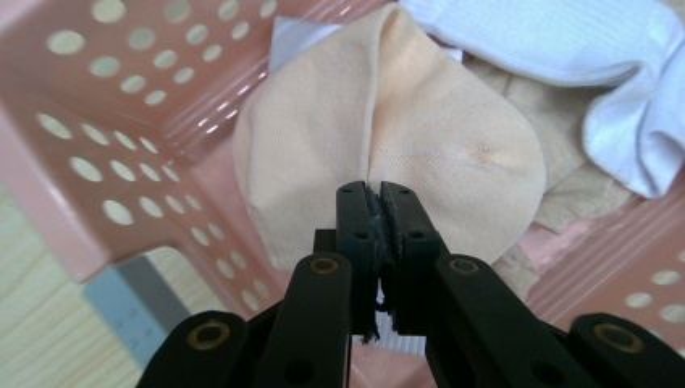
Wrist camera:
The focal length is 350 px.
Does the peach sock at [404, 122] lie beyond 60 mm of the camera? yes
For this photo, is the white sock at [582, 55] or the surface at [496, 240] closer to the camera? the surface at [496, 240]
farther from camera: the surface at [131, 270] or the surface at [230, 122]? the surface at [230, 122]
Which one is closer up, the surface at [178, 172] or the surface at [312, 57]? the surface at [312, 57]
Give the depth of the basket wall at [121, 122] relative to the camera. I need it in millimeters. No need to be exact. approximately 135 mm
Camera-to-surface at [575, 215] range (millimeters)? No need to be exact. approximately 151 mm
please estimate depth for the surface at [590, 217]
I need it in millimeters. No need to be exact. approximately 161 mm
